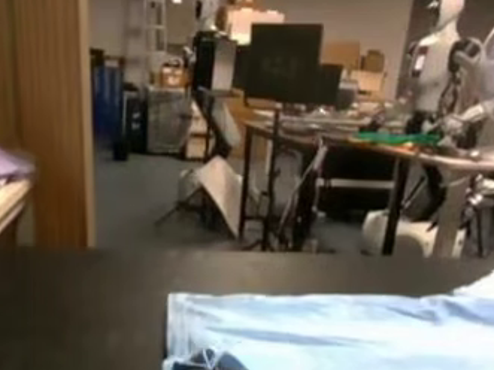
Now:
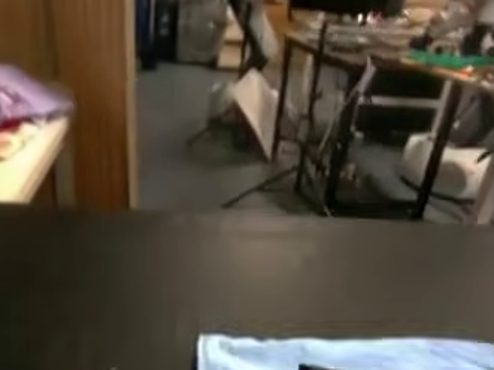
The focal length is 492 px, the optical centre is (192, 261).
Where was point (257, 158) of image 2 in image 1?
[224, 237]
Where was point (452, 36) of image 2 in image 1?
[397, 124]
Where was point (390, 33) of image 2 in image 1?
[341, 122]
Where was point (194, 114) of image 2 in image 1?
[163, 199]
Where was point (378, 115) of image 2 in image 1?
[337, 197]
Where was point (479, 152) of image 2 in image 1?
[430, 223]
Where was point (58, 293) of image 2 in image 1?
out of view
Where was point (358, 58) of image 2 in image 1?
[311, 140]
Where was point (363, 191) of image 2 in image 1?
hidden
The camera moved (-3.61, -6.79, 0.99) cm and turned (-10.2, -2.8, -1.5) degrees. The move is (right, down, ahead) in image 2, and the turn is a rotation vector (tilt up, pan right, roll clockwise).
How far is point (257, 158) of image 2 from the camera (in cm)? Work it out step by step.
Same point in image 1: (224, 237)
Lens distortion: small
With the camera's turn undone = (224, 237) rotated by (10.2, 2.8, 1.5) degrees = (251, 148)
Disparity in y = 148 - 158 = -10 px
Pixels from centre = 148 - 261 = -113 px
Depth = (focal length × move down - pixels from centre × move ahead) / disparity = (492 × (-6.79) - (-113) × 0.99) / (-10) = (-3340.68 - (-111.87)) / (-10) = -3228.81 / (-10) = 322.9 cm
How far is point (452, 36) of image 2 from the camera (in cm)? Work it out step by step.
Same point in image 1: (397, 124)
Lens distortion: small
With the camera's turn undone = (397, 124) rotated by (10.2, 2.8, 1.5) degrees = (447, 25)
Disparity in y = 25 - 36 = -11 px
Pixels from centre = 25 - 261 = -236 px
Depth = (focal length × move down - pixels from centre × move ahead) / disparity = (492 × (-6.79) - (-236) × 0.99) / (-11) = (-3340.68 - (-233.64)) / (-11) = -3107.04 / (-11) = 282.5 cm
